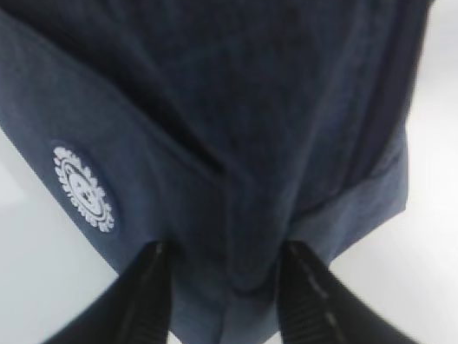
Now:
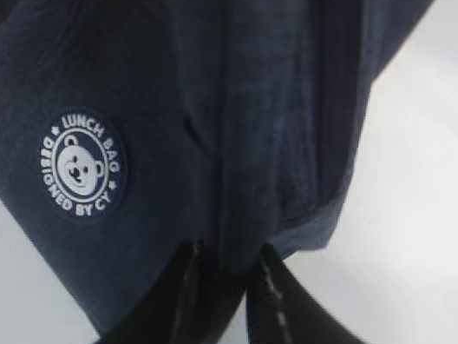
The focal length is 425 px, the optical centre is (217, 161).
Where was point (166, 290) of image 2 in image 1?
on the gripper
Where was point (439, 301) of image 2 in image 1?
out of view
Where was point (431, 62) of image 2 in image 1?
out of view
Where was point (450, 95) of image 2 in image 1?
out of view
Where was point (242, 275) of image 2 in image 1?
on the gripper
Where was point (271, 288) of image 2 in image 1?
on the gripper
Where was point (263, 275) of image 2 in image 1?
on the gripper
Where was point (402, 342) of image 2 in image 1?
out of view
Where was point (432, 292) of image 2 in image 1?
out of view
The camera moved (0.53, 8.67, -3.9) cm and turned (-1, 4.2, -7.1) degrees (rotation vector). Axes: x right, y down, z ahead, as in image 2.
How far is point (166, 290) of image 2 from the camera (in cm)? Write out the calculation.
Match in image 1: it moves with the camera, so can't triangulate
Depth by eye ≈ 9.0 cm
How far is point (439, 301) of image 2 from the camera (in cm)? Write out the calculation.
Match in image 1: out of view, so can't triangulate
Depth by eye ≈ 25.9 cm
